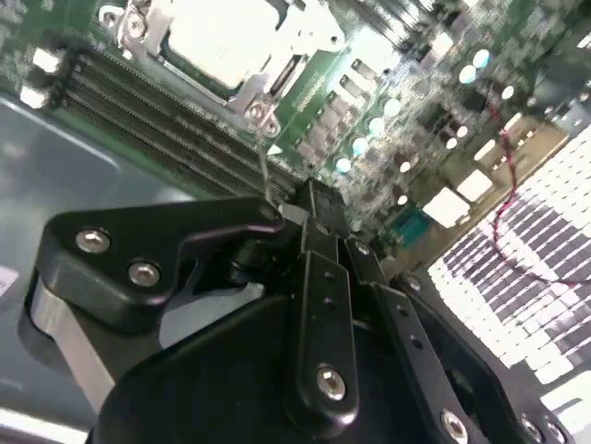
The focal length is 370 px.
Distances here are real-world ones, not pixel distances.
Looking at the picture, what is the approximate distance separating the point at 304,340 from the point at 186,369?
22 mm

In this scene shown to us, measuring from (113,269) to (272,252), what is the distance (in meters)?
0.053

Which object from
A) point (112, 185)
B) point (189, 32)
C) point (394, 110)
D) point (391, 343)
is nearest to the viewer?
point (391, 343)

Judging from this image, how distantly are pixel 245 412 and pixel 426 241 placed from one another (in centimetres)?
19.4

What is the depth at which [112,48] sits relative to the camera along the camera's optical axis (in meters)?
0.183

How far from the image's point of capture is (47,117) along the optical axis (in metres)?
0.197

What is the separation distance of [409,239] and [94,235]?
0.673ft

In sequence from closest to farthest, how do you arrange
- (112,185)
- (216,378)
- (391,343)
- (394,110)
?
(216,378) < (391,343) < (394,110) < (112,185)

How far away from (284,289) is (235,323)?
28 millimetres

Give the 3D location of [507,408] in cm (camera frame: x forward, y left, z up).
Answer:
(8.3, -4.9, -4.3)

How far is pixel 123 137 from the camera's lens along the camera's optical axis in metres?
0.207

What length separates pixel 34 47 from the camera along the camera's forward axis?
0.182m

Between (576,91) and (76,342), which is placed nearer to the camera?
(76,342)

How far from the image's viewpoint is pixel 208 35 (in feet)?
0.576

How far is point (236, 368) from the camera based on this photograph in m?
0.067

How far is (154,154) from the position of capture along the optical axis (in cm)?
21.2

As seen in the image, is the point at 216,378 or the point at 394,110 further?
the point at 394,110

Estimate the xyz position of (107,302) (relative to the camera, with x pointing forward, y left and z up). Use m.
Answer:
(0.067, 0.034, -0.015)

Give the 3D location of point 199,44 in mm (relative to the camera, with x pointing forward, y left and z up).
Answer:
(178, 46, 85)

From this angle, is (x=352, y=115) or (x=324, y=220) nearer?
(x=324, y=220)

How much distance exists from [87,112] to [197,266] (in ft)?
0.490

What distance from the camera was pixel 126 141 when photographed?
20.8 cm

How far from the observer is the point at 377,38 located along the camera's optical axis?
187mm
